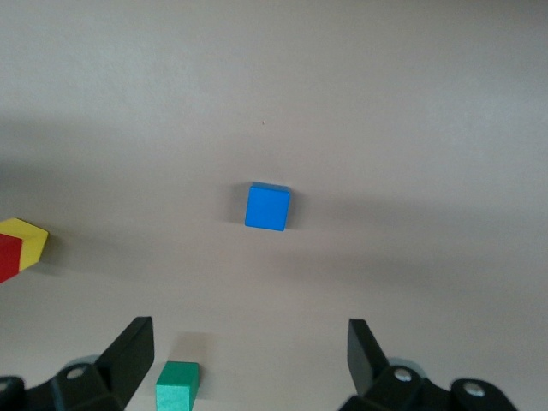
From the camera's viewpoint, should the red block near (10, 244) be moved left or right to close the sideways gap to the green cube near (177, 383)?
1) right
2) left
1
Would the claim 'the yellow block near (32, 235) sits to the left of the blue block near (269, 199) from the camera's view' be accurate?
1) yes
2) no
1
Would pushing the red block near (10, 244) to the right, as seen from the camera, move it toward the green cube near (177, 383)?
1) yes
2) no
1
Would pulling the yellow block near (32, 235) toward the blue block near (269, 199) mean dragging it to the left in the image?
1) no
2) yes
1
